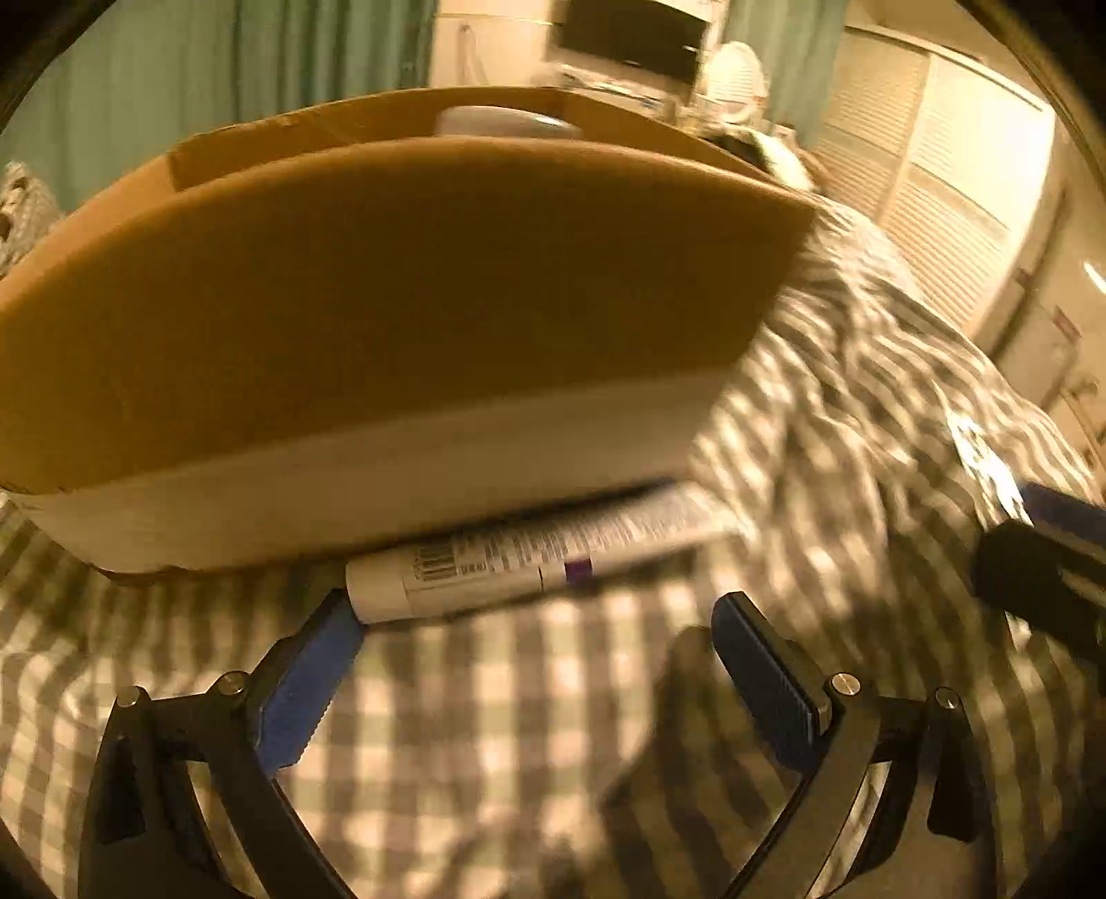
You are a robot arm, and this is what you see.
Please estimate how far the box at (x=386, y=333) lies from the tube at (x=527, y=564). [inches] No need to be exact.
It comes to 3 inches.
